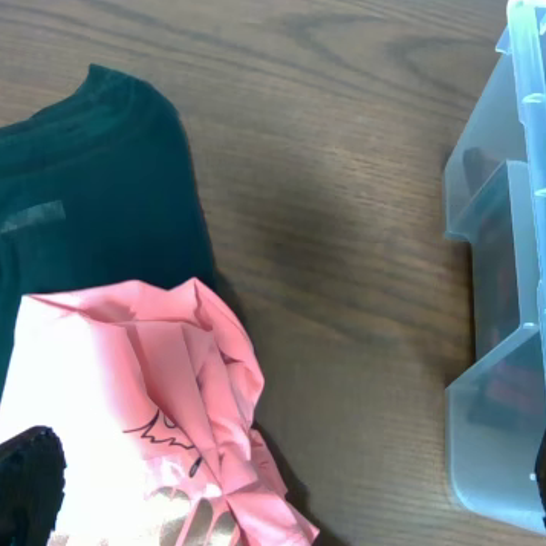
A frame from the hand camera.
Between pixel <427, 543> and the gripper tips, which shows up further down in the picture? pixel <427, 543>
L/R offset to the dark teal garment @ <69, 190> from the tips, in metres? left 0.126m
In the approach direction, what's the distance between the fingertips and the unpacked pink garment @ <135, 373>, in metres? 0.102m
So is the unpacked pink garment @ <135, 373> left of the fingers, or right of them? left
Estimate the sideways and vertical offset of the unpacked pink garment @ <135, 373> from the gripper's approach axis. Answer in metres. left 0.066m, down 0.060m
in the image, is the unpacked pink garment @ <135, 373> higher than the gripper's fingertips yes
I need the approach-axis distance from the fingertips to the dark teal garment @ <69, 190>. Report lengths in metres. 0.205m
